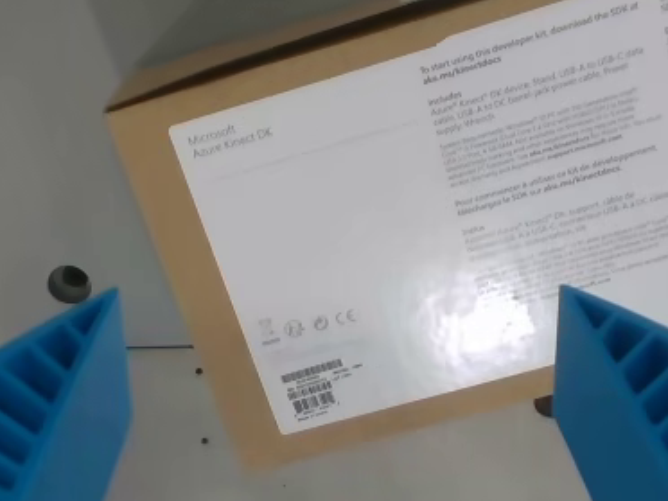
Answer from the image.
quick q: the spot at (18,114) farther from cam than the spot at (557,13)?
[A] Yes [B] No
A
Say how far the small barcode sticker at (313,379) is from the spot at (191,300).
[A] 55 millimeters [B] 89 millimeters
A
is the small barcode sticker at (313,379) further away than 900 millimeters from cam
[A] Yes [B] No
B
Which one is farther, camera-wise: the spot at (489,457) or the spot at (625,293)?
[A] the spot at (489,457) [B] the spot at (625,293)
A
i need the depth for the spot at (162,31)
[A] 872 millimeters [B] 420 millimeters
B
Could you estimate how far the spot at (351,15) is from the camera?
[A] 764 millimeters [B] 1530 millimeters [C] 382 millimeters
C
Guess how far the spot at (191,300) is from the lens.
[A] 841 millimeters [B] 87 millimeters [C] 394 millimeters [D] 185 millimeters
C
